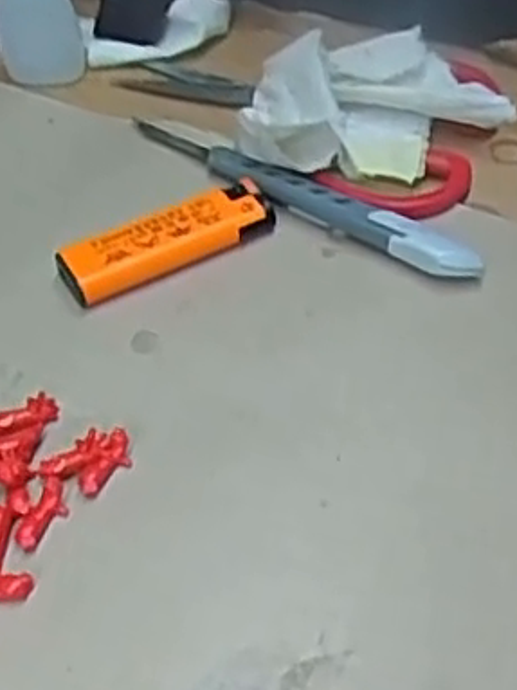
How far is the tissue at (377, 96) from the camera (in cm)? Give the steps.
Opposite edges: (256, 87), (516, 116)
Real size parallel to the image plane ~ 10.5 cm
Size in the image = sqrt((516 - 256)**2 + (116 - 87)**2) = 262 px
Focal length ~ 1100 px
Distance = focal length * real size / size in the image = 1100 * 10.5 / 262 = 44.1 cm
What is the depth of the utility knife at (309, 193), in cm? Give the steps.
Opposite edges: (136, 122), (482, 275)
Real size parallel to the image plane ~ 14.6 cm
Size in the image = sqrt((482 - 136)**2 + (275 - 122)**2) = 378 px
Distance = focal length * real size / size in the image = 1100 * 14.6 / 378 = 42.5 cm
